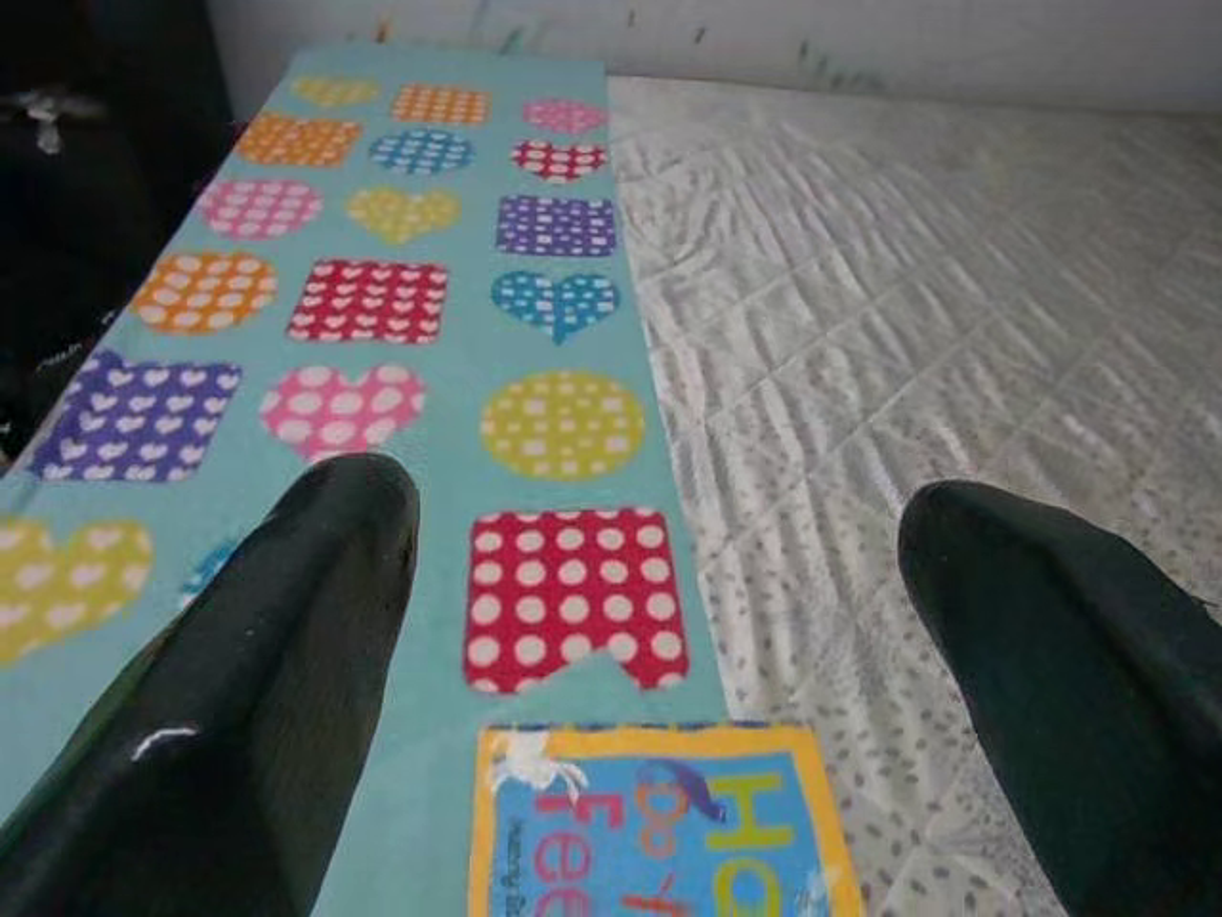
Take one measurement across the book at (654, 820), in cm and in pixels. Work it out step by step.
Actual size: about 18.0 cm
Edge pixels: (476, 820), (839, 820)
Size in the image = 839 - 476 = 363 px
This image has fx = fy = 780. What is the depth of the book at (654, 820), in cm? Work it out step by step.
Depth = focal length * actual size / size in the image = 780 * 18.0 / 363 = 38.7 cm
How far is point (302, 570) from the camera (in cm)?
7.1
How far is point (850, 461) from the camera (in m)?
0.614
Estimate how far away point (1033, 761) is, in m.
0.076
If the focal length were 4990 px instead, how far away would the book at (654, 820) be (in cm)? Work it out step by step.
Depth = focal length * actual size / size in the image = 4990 * 18.0 / 363 = 247.4 cm
